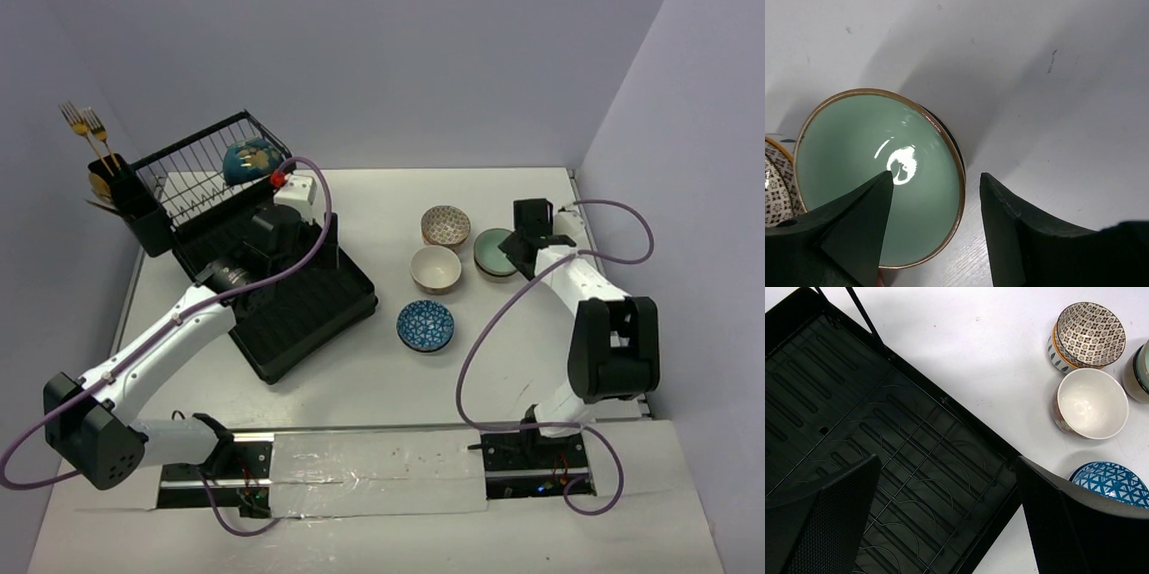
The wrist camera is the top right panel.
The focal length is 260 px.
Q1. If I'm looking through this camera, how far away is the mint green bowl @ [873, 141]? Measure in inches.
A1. 7.3 inches

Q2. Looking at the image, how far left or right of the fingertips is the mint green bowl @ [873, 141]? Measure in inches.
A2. 1.8 inches left

